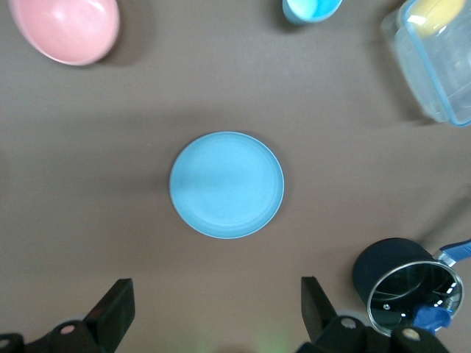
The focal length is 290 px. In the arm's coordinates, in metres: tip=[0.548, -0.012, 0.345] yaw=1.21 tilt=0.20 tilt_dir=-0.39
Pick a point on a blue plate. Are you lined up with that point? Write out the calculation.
Blue plate: at (228, 182)
Spot straight below the gripper: (230, 148)
Offset right in the picture ≈ -0.003 m
Offset up in the picture ≈ -0.062 m
Picture right, in the arm's axes = (cos(yaw), sin(yaw)) = (cos(1.21), sin(1.21)) = (0.353, 0.936)
Picture up, in the arm's axes = (-sin(yaw), cos(yaw)) = (-0.936, 0.353)
Move = offset right · picture right + offset up · picture up = -0.003 · (0.353, 0.936) + (-0.062) · (-0.936, 0.353) = (0.057, -0.025) m
Target = tip + move = (0.548, -0.012) + (0.057, -0.025) = (0.605, -0.037) m
Distance to move = √(0.057² + (-0.025)²) = 0.062 m
Lined up (within 0.02 m)? 0.062 ≥ 0.02, so no
